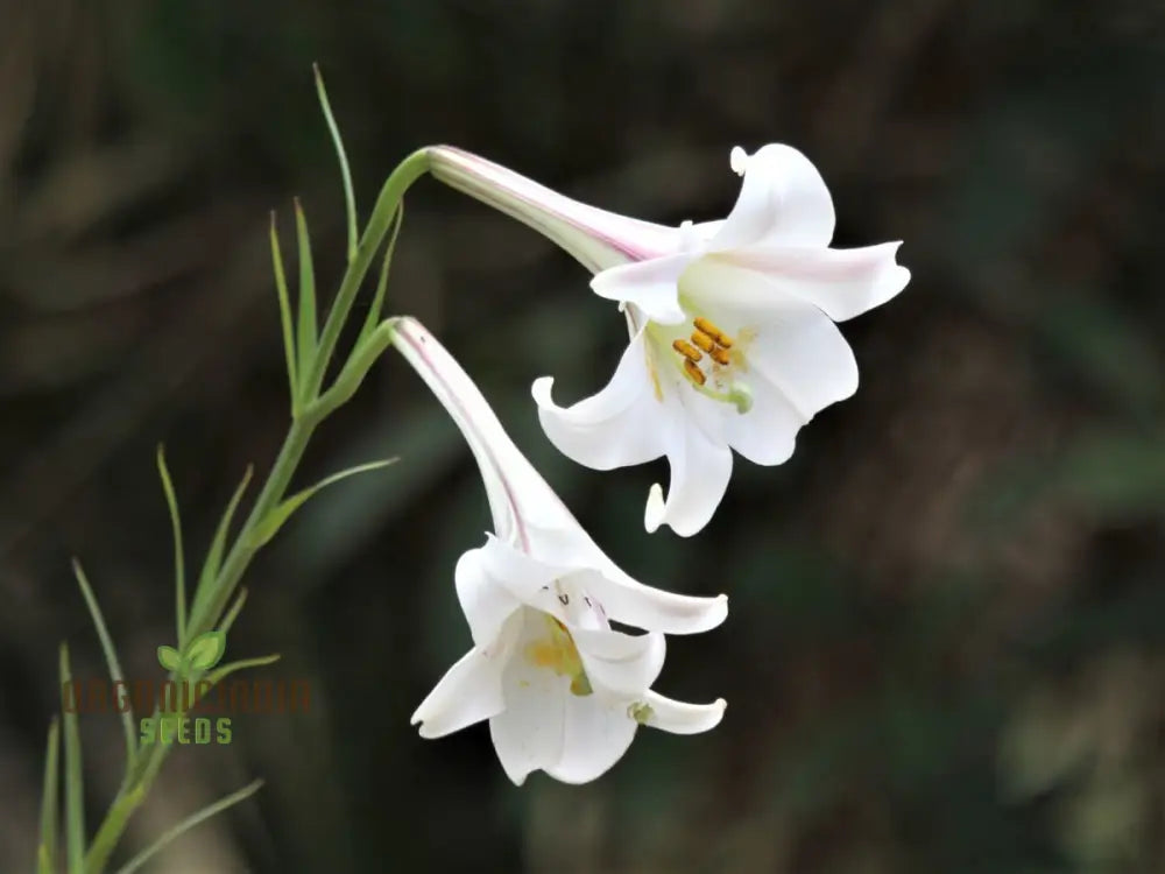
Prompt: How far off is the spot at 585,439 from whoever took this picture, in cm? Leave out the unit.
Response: 57.0

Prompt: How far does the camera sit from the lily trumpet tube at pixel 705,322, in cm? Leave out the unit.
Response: 63.3

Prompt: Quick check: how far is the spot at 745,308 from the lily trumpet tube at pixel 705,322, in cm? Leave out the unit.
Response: 1.4

